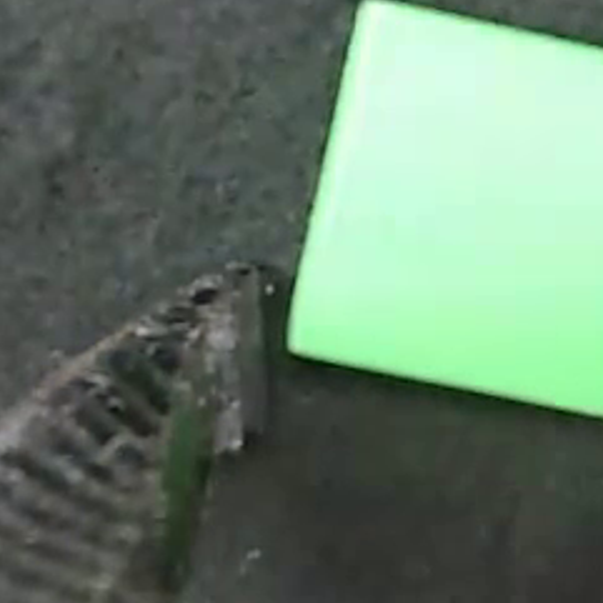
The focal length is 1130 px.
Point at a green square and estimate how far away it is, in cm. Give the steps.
Location: (509, 191)
Edge pixels: (467, 388), (546, 36)
Size in the image = √((546 − 467)² + (388 − 36)²) = 361 px
Actual size ≈ 3.7 cm
Depth = focal length × actual size / size in the image = 1130 × 3.7 / 361 = 11.6 cm
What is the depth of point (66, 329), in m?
0.118
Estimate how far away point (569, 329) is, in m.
0.116
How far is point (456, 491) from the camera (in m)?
0.126
